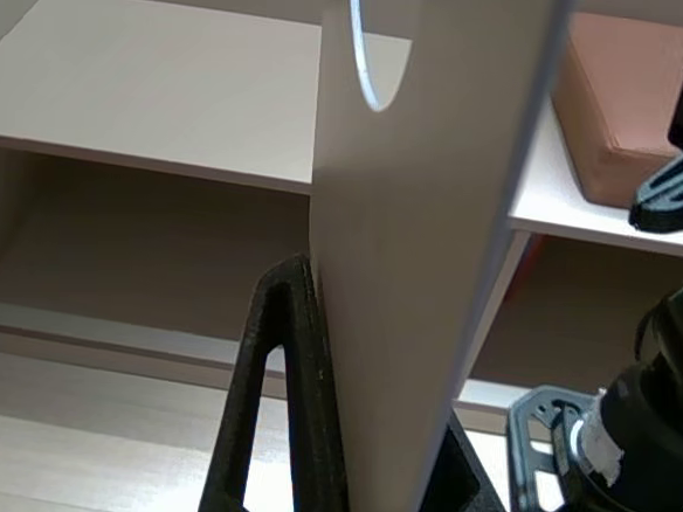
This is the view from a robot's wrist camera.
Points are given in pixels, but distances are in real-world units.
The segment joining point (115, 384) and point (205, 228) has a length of 358 mm.
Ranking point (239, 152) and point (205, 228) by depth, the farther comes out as point (205, 228).
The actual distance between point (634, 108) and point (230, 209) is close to 725 mm.
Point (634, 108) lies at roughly 983 mm from the camera.
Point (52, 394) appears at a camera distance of 1111 mm.
